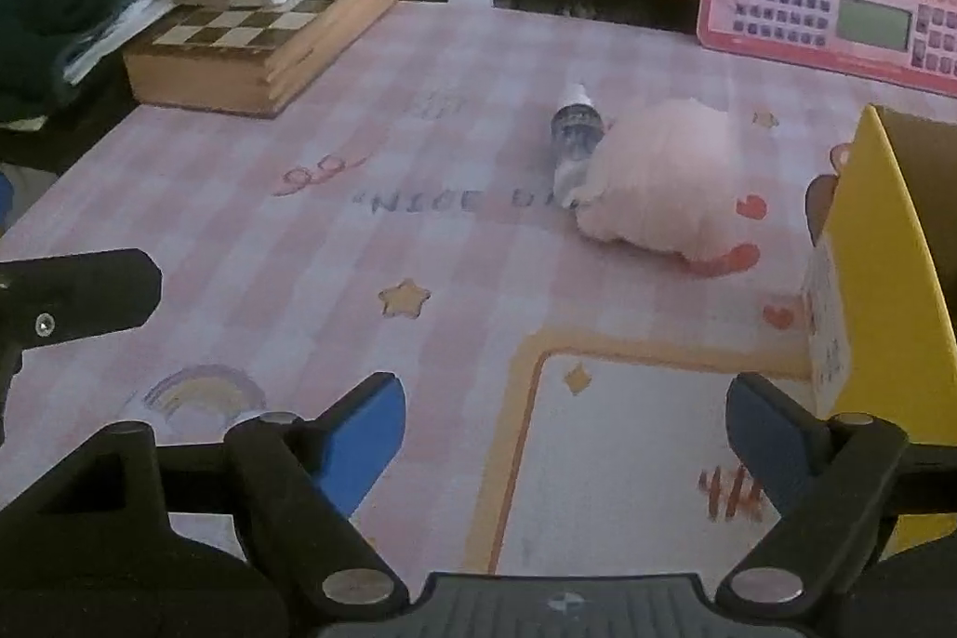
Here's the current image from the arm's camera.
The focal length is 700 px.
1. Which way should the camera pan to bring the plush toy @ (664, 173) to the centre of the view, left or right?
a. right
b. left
a
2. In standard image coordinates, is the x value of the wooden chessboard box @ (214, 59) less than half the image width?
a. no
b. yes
b
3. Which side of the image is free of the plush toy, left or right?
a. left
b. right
a
